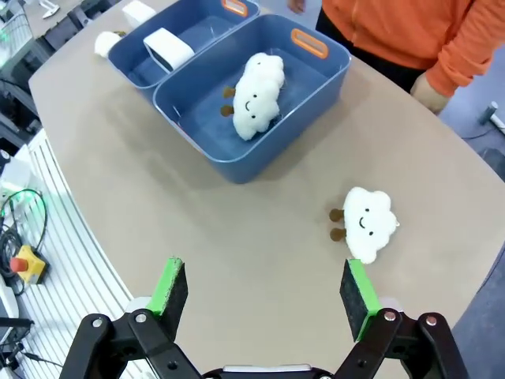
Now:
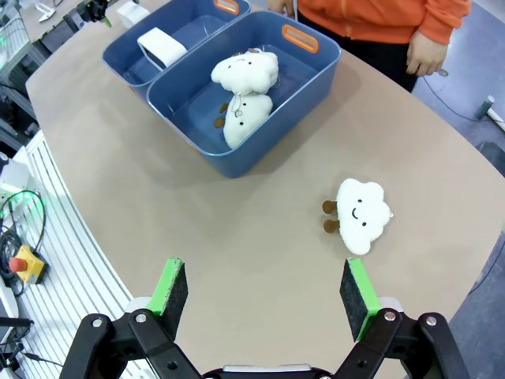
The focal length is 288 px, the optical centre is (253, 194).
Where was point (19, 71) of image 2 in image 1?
[22, 67]
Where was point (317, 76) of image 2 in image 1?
[327, 84]
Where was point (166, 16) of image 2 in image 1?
[173, 16]
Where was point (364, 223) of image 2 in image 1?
[370, 233]
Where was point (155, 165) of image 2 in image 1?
[160, 168]
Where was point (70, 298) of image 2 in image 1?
[71, 299]
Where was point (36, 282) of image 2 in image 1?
[37, 282]
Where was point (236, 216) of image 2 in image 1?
[242, 223]
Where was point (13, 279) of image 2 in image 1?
[14, 279]
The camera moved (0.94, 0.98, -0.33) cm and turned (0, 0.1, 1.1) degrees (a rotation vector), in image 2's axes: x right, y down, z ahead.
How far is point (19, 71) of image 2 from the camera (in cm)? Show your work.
Same point in image 1: (22, 67)
Lens distortion: too large to triangulate
Estimated depth ≈ 159.2 cm
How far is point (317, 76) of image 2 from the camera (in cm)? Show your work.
Same point in image 1: (327, 84)
Lens distortion: too large to triangulate
Estimated depth ≈ 38.4 cm
